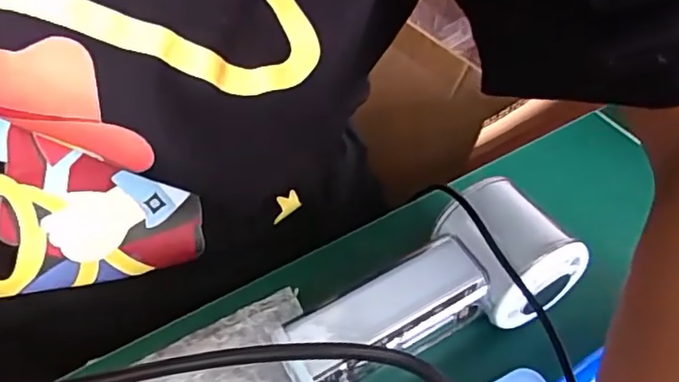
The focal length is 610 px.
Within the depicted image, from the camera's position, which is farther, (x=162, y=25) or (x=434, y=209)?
(x=434, y=209)

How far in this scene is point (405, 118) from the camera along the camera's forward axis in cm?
62.1

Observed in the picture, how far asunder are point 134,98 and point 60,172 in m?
0.09

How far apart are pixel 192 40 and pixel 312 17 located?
1.98 inches

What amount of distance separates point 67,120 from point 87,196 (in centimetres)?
7.1

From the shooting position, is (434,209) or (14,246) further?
(434,209)

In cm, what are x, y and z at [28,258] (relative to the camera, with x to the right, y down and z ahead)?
(-15.2, 3.3, 29.4)

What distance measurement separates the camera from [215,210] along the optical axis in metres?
0.32

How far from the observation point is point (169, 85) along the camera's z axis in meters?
0.25

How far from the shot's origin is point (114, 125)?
251 millimetres

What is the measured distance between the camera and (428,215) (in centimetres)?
36.3

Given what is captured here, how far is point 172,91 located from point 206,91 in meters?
0.01

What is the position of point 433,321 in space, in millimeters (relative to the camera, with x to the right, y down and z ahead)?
(45, 62, 292)

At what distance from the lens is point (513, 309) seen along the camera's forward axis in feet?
0.98

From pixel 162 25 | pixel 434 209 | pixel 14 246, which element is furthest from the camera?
pixel 434 209

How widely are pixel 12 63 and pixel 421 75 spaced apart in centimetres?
36.6

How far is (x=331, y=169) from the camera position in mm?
393

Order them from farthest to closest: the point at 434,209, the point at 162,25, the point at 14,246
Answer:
the point at 434,209 > the point at 14,246 > the point at 162,25

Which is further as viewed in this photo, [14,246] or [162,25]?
[14,246]

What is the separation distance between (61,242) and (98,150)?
0.216ft

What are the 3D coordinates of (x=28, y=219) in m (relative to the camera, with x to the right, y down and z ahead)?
(-0.153, 0.014, 0.296)

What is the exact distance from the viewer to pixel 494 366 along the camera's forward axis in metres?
0.31

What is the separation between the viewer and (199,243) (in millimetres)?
323
